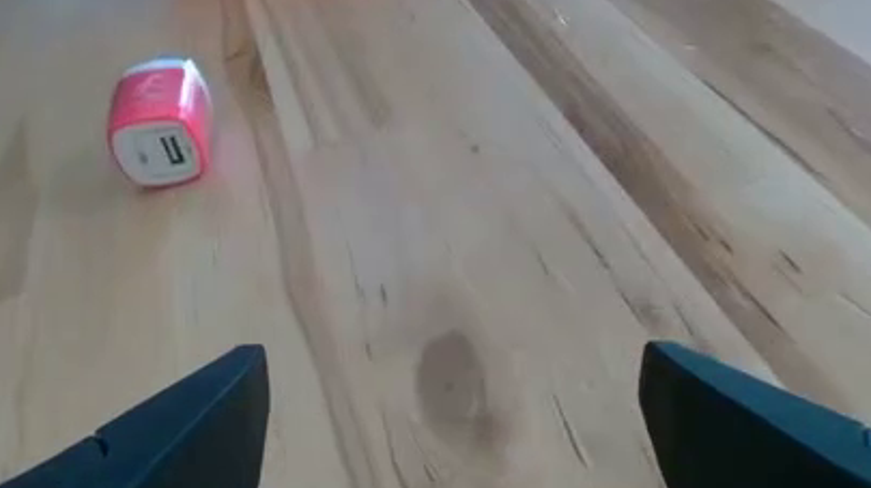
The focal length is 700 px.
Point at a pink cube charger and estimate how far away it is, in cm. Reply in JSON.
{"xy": [162, 106], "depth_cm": 22.6}
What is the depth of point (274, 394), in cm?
17.5
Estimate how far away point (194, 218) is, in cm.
22.9
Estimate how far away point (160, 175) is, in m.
0.237
